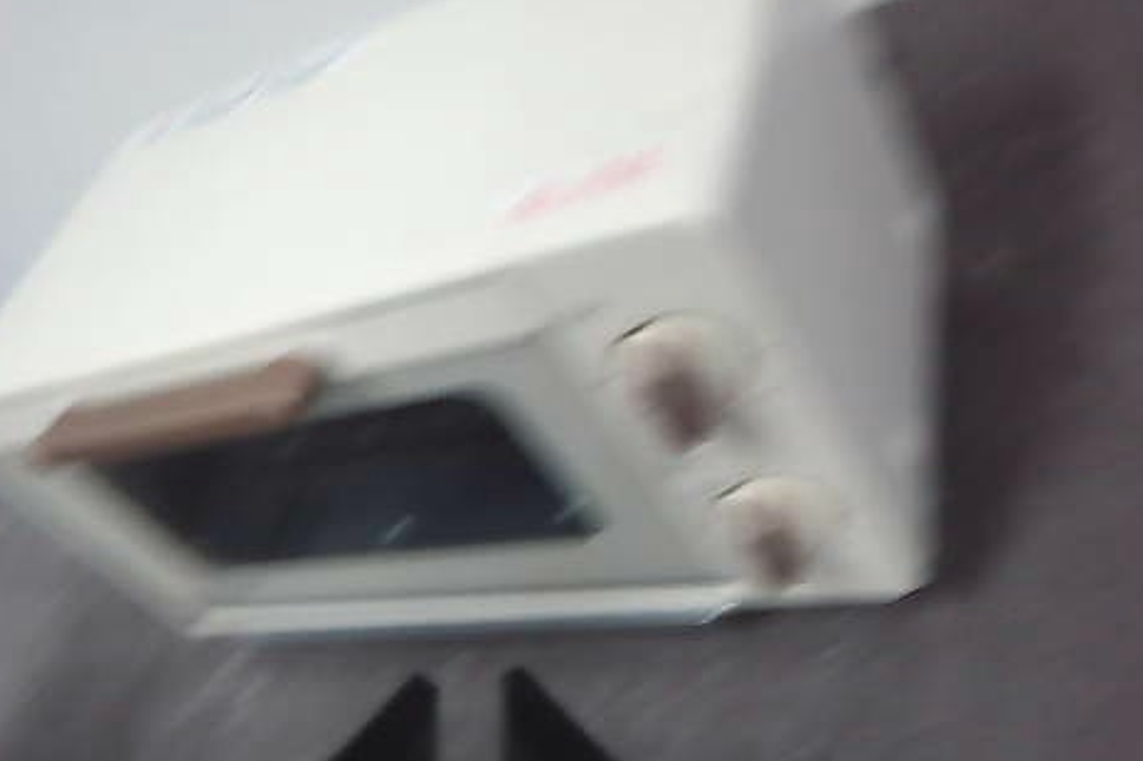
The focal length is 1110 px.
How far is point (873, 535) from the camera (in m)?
0.35
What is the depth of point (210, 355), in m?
0.37
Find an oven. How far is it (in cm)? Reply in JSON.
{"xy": [471, 176], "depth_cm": 34.6}
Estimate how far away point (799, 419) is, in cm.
32.1
